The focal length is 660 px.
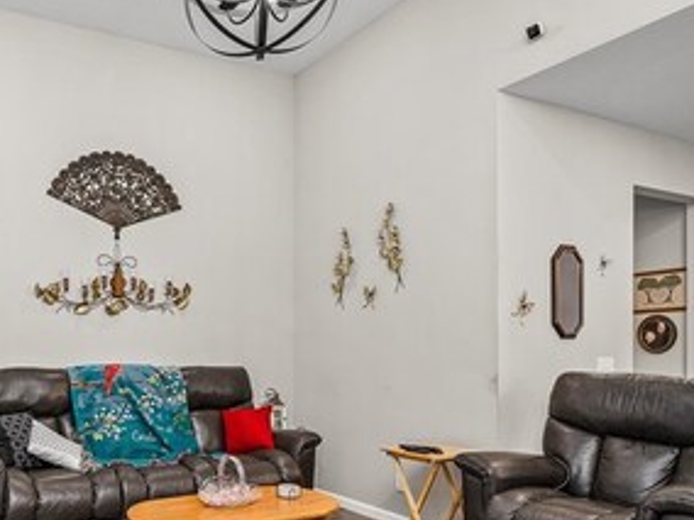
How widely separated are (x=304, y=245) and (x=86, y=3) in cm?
234

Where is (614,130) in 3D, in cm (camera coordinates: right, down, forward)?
(166, -79, 479)

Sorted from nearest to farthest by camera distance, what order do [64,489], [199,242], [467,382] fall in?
[64,489] → [467,382] → [199,242]

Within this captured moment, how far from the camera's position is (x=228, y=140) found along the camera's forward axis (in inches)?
210

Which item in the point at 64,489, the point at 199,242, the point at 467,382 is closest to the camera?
the point at 64,489

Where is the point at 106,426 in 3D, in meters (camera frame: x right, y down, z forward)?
(-1.50, 1.03, 3.84)

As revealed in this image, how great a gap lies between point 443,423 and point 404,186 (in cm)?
157

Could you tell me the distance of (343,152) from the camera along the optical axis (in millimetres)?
5169

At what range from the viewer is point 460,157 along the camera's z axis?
4.27 metres

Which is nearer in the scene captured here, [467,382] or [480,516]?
[480,516]

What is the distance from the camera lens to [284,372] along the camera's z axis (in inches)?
211

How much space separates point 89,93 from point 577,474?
395 cm

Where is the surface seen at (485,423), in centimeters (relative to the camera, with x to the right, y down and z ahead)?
(77, 96, 393)

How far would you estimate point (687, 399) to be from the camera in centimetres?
329

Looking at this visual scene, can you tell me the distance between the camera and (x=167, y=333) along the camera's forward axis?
478 cm

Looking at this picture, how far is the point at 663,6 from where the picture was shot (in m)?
3.41

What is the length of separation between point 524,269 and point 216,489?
2.22 metres

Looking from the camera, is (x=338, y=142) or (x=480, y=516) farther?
(x=338, y=142)

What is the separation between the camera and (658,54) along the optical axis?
3.79 m

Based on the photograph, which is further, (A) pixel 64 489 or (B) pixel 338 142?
(B) pixel 338 142

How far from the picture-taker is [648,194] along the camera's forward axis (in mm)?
5073

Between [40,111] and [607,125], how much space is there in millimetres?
3747

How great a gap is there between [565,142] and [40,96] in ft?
11.3
